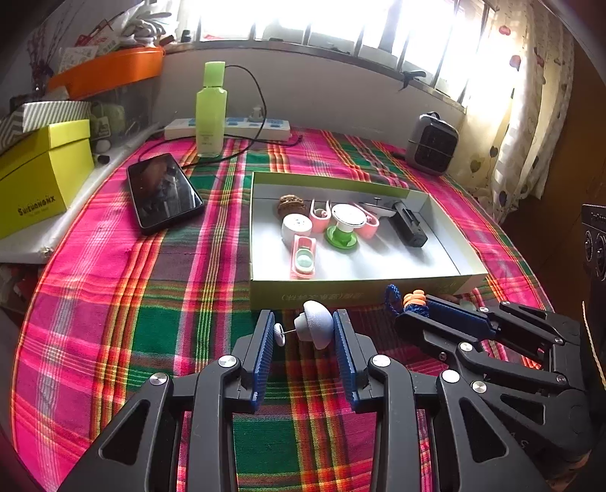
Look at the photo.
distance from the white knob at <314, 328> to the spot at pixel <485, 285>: 26.6 centimetres
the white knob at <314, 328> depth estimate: 10.8 centimetres
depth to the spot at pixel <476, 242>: 30.5 centimetres
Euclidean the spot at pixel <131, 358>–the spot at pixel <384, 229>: 27.9 centimetres
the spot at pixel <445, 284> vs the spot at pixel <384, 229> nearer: The spot at pixel <445, 284>
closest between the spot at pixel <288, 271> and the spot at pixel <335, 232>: The spot at pixel <288, 271>
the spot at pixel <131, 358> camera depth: 11.9 centimetres
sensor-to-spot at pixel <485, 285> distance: 23.6 centimetres
